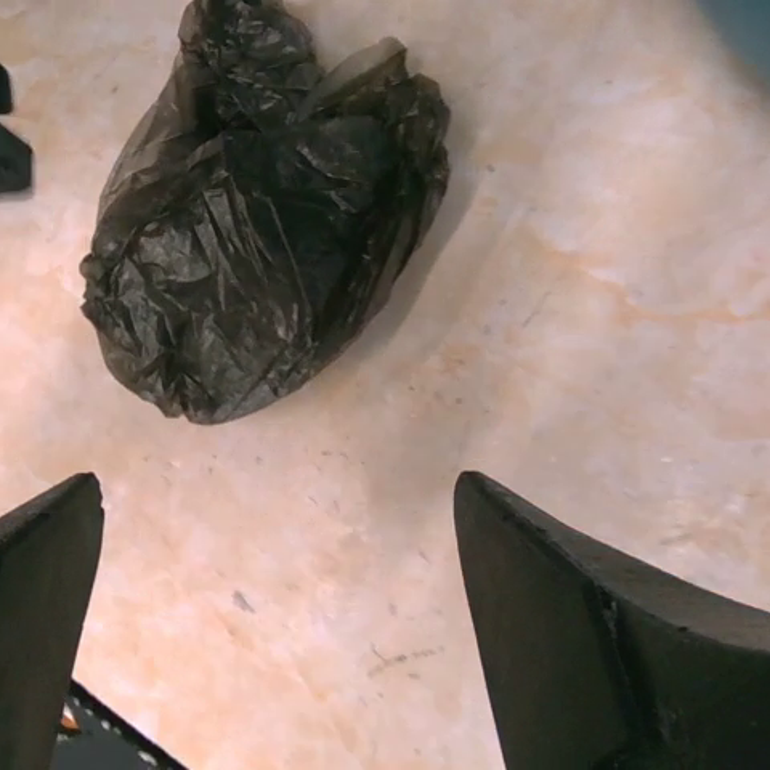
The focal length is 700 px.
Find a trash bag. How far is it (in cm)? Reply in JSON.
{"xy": [273, 193], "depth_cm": 22.4}
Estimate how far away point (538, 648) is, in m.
0.100
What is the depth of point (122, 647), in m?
0.307
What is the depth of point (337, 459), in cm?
27.8
